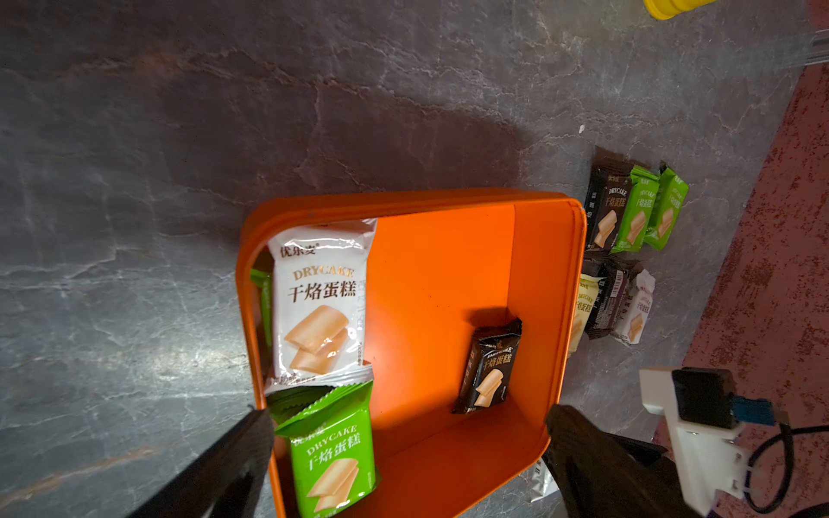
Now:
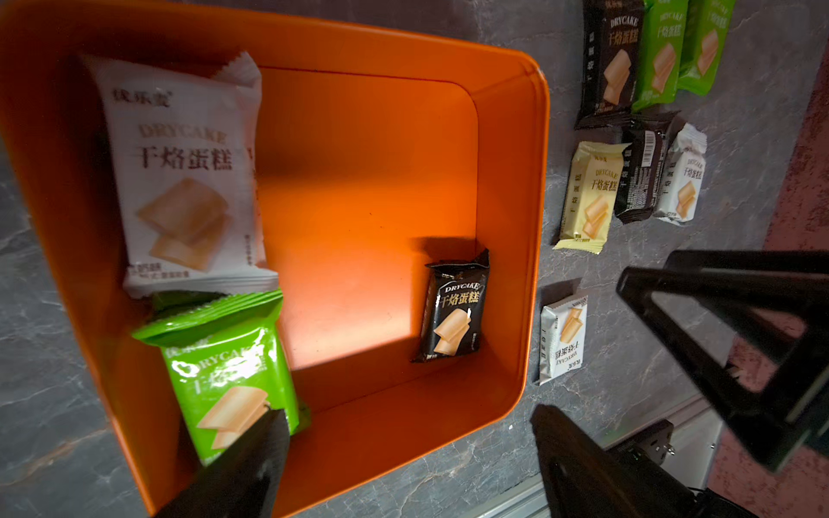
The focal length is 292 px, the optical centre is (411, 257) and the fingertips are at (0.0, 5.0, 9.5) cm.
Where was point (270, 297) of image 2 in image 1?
[366, 383]
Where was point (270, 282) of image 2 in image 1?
[368, 372]
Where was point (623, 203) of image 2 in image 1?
[592, 322]
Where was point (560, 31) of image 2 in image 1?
[572, 184]
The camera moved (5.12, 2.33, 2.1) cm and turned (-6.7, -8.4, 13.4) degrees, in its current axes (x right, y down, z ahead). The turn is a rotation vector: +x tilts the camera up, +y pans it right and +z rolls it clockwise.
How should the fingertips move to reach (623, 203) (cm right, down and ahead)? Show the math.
In image 1: (592, 322)
Lens distortion: small
Without the rotation = (592, 322) rotated by (6.7, 8.4, -13.4) degrees = (662, 239)
Parallax in x = 662 - 623 = 39 px
Pixels from centre = 662 - 411 = 251 px
Depth = (focal length * move right - pixels from centre * move ahead) / parallax = (292 * 5.12 - 251 * 2.1) / 39 = (1495.04 - 527.1) / 39 = 967.94 / 39 = 24.8 cm
Right of the camera ~ 18.0 cm
Down from the camera ~ -4.3 cm
From the fingertips = (right, down, depth) - fingertips = (18.0, -4.3, 24.8) - (0.0, 5.0, 9.5) = (18.0, -9.3, 15.3) cm
Between the fingers? no
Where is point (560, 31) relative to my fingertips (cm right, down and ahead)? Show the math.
In image 1: (572, 184)
Lens distortion: small, but non-square pixels can throw off triangulation
Estimated depth ~ 19.8 cm
Right of the camera ~ 10.1 cm
Down from the camera ~ -14.4 cm
From the fingertips = (right, down, depth) - fingertips = (10.1, -14.4, 19.8) - (0.0, 5.0, 9.5) = (10.1, -19.4, 10.3) cm
Between the fingers? no
